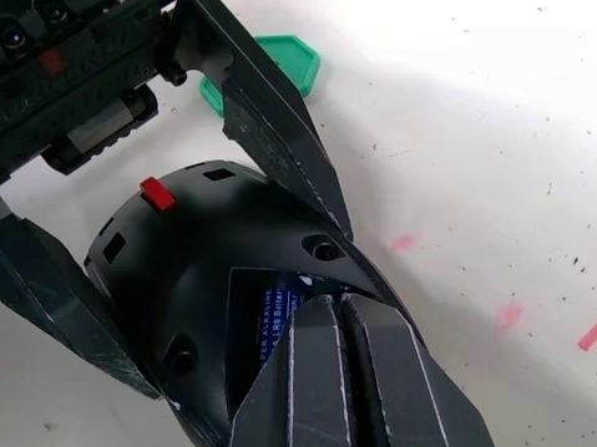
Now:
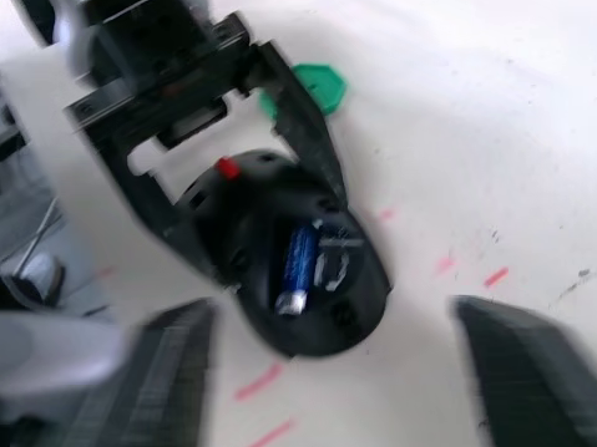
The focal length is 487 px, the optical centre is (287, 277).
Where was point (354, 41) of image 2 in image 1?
[321, 2]
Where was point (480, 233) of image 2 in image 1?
[553, 261]
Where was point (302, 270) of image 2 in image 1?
moved
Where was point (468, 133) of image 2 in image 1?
[502, 112]
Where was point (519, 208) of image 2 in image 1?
out of view
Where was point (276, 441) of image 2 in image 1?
out of view
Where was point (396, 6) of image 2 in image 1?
out of view
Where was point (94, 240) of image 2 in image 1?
out of view
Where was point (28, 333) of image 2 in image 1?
out of view
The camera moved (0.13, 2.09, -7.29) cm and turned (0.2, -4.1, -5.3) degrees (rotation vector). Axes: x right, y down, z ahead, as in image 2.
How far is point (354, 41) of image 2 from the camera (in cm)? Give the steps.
In image 1: (321, 2)
Lens distortion: small
Without the rotation = (321, 2) rotated by (-0.2, 4.1, 5.3) degrees = (382, 8)
Parallax in y = 8 - 41 = -33 px
Pixels from centre = 8 - 277 = -269 px
Depth = (focal length * move down - pixels from centre * move ahead) / parallax = (487 * 2.09 - (-269) * (-7.29)) / (-33) = (1017.83 - 1961.01) / (-33) = -943.18 / (-33) = 28.6 cm
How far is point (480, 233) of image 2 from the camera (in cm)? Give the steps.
In image 1: (553, 261)
Lens distortion: small
Without the rotation = (553, 261) rotated by (-0.2, 4.1, 5.3) degrees = (600, 289)
Parallax in x = 600 - 480 = 120 px
Pixels from centre = 600 - 287 = 313 px
Depth = (focal length * move right - pixels from centre * move ahead) / parallax = (487 * 0.13 - 313 * (-7.29)) / 120 = (63.31 - (-2281.77)) / 120 = 2345.08 / 120 = 19.5 cm
